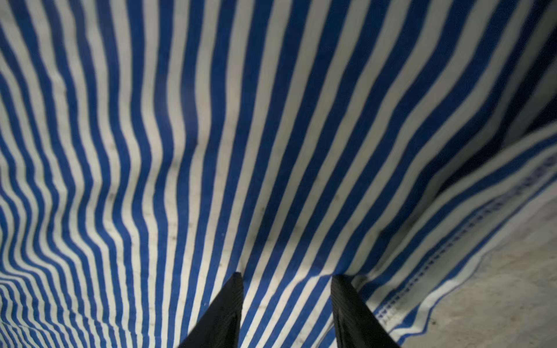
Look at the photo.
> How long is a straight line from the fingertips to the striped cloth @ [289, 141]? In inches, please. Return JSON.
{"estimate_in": 2.5}
